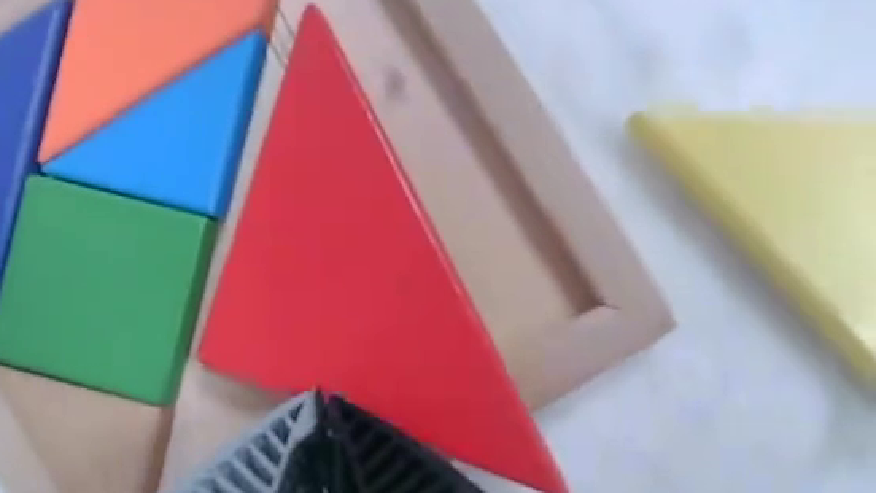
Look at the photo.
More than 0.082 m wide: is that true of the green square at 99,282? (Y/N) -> N
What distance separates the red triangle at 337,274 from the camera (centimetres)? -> 13.4 cm
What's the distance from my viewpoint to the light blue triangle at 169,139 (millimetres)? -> 138 mm
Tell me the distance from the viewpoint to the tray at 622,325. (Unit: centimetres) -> 13.1 cm
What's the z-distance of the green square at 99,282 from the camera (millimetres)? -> 138 mm
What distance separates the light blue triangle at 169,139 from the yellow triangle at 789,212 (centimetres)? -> 11.3 cm
